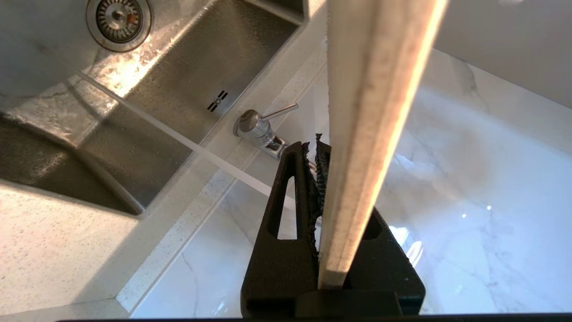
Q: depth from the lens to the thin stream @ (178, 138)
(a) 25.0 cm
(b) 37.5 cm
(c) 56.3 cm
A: b
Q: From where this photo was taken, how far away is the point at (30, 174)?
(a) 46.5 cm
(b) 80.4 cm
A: a
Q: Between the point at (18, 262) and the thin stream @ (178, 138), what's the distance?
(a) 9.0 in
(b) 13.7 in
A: a
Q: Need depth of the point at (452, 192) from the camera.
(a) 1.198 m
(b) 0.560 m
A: b
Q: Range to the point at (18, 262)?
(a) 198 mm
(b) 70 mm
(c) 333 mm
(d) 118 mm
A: c
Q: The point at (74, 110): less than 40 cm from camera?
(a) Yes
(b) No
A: b
